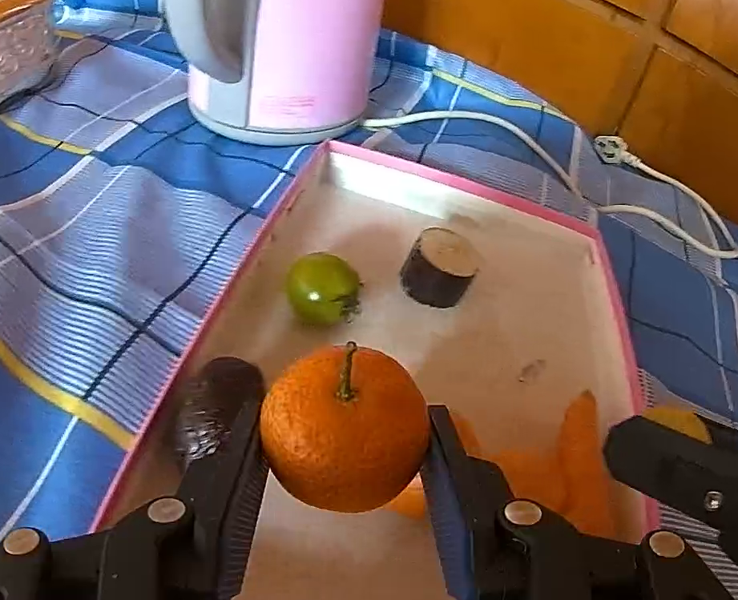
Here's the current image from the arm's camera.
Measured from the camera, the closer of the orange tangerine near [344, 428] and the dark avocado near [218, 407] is the orange tangerine.
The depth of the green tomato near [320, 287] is 20 centimetres.
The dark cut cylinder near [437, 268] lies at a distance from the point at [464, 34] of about 34 centimetres.
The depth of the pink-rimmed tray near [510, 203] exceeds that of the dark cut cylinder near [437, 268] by 6 centimetres.
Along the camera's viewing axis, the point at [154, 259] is 23 centimetres out.
